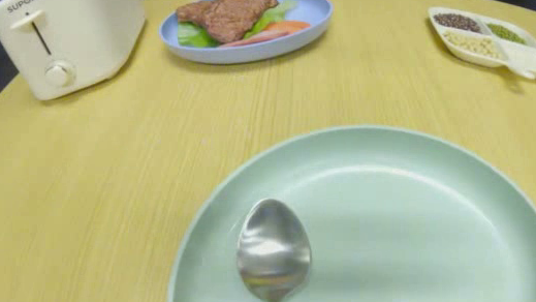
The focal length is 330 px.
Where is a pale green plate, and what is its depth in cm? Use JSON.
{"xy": [441, 275], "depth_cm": 16.5}
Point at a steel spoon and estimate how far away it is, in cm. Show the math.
Position in the image: (273, 252)
Edge pixels: (244, 285), (311, 257)
Size in pixels = √((311 - 244)² + (285 - 257)²) = 73 px
True size ≈ 3.6 cm
Depth = focal length · true size / size in pixels = 330 · 3.6 / 73 = 16.3 cm
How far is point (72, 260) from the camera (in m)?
0.18
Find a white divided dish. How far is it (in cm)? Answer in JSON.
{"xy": [493, 39], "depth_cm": 30.3}
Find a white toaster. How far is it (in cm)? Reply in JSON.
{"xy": [67, 22], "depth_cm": 21.6}
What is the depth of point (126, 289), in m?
0.17
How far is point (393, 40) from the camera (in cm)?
33.0
